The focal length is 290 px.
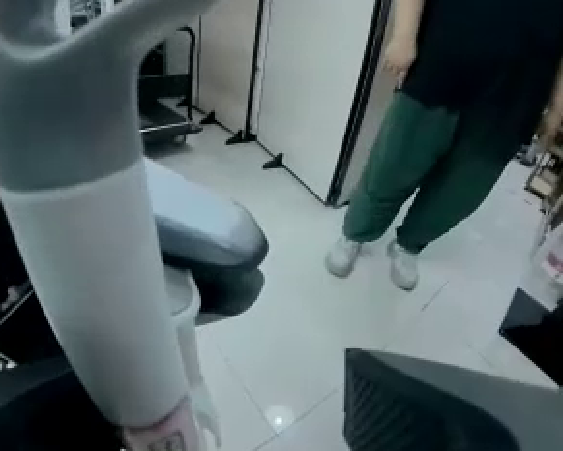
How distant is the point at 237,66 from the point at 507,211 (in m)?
2.21

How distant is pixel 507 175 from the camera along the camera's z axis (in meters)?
2.51

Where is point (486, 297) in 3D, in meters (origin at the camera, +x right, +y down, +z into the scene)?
(0.946, 0.331, 1.223)

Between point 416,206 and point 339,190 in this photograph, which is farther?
point 339,190

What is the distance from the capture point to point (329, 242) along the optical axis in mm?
1345

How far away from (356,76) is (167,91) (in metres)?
1.08

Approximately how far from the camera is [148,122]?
5.521 feet

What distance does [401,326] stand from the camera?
1.04 m

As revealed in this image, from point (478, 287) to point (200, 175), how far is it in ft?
5.12

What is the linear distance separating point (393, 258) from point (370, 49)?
2.861 feet

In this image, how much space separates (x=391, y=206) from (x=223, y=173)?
3.313ft

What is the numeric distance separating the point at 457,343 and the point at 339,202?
0.86 meters

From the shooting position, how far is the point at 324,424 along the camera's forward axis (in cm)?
73.7

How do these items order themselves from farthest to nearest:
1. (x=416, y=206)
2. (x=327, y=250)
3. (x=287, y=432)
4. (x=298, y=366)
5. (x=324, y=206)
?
(x=324, y=206), (x=327, y=250), (x=416, y=206), (x=298, y=366), (x=287, y=432)

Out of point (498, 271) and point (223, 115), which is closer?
point (498, 271)

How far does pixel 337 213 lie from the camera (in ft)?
5.04

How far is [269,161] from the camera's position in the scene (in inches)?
70.69

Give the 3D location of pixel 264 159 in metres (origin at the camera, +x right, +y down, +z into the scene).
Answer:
(-0.110, -0.431, 1.882)

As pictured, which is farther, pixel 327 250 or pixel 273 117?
pixel 273 117

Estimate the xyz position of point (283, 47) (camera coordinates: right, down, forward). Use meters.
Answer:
(0.034, -1.018, 1.516)

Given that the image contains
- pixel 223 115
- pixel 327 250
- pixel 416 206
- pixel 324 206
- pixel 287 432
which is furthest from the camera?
pixel 223 115

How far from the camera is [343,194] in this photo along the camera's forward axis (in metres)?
1.52

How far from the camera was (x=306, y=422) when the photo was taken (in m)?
0.73
